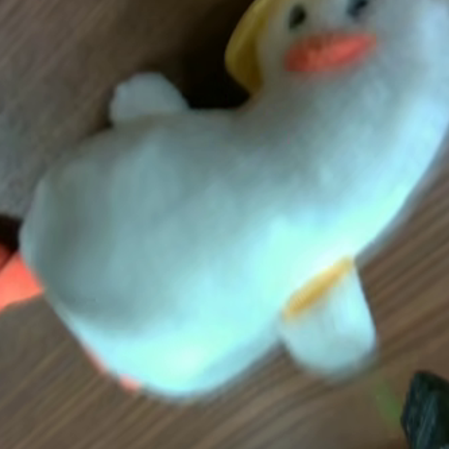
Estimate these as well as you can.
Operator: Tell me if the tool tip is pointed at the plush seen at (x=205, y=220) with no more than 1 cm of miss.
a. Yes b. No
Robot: b.
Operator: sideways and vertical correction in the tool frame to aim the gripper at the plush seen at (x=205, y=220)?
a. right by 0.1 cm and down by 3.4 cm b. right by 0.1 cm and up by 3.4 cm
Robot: b.
